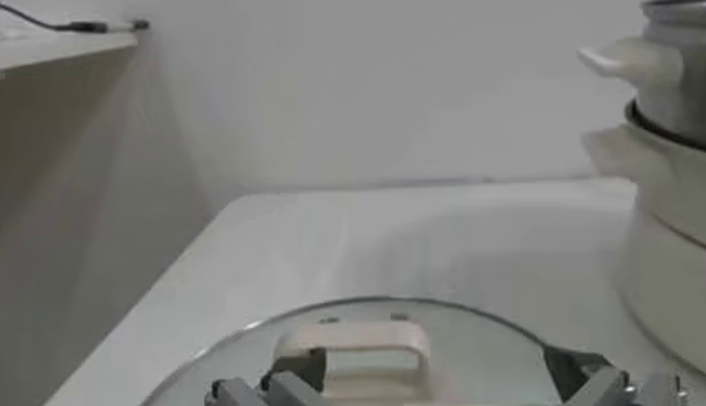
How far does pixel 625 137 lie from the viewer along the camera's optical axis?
35.0 centimetres

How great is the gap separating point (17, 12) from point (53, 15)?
0.067 metres

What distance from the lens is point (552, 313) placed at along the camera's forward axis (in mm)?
414

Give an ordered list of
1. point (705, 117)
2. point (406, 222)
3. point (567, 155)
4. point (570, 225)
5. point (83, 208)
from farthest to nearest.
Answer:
point (83, 208) > point (567, 155) > point (406, 222) > point (570, 225) > point (705, 117)

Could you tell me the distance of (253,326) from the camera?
0.446 m

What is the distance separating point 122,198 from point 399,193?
40.8cm

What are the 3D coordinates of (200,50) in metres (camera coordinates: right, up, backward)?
(-0.192, 0.191, -0.725)

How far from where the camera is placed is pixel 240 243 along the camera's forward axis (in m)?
0.607

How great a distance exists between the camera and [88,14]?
73.2 centimetres

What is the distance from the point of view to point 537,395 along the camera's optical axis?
1.068 feet

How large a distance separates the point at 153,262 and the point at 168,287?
34.8cm

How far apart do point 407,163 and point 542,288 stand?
0.319 metres

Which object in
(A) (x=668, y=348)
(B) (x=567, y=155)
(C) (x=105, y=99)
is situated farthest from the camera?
(C) (x=105, y=99)

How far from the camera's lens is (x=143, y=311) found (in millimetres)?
489

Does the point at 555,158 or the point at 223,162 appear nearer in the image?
the point at 555,158

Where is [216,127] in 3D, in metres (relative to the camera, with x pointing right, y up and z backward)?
(-0.180, 0.100, -0.759)

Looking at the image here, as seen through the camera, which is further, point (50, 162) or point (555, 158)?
point (50, 162)

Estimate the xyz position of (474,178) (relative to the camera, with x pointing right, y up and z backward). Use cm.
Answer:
(16.2, 3.2, -72.2)

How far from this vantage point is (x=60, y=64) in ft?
2.486

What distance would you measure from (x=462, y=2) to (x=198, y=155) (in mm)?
402

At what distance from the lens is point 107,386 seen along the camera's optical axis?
1.282ft

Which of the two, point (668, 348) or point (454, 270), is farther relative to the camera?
point (454, 270)

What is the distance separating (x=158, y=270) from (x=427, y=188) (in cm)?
43.5
